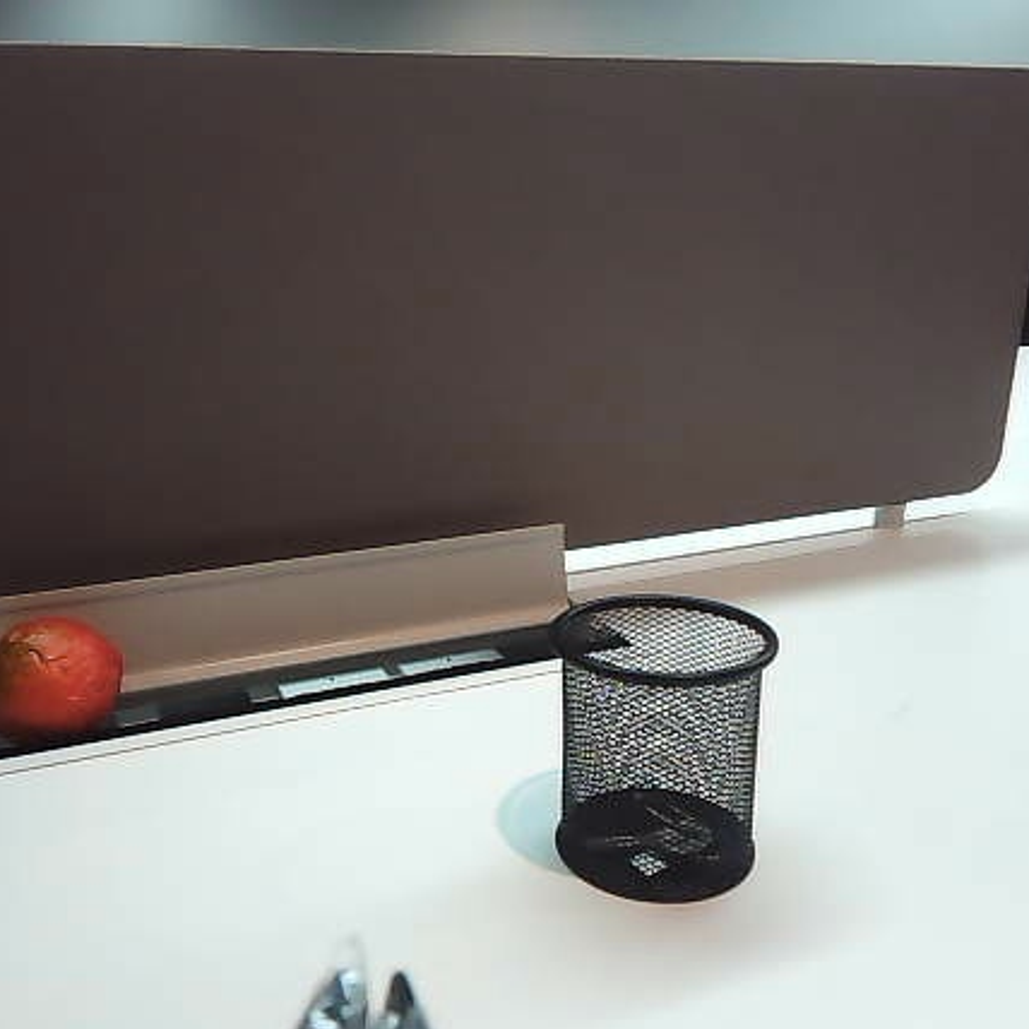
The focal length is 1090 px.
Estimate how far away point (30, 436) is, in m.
0.623
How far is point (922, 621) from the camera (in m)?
0.708
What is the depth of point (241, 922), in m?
0.426
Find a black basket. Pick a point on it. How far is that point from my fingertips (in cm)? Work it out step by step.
Where the fingertips would meet: at (365, 1017), depth ≈ 9.5 cm
Black basket: at (688, 830), depth ≈ 42.7 cm
Ahead = object depth - fingertip depth = 42.7 - 9.5 = 33.2 cm
Right of the fingertips ≈ 9.4 cm
Down from the fingertips ≈ 6.0 cm
Total distance = √(ahead² + right² + down²) = √(33.2² + 9.4² + 6.0²) = 35.0 cm
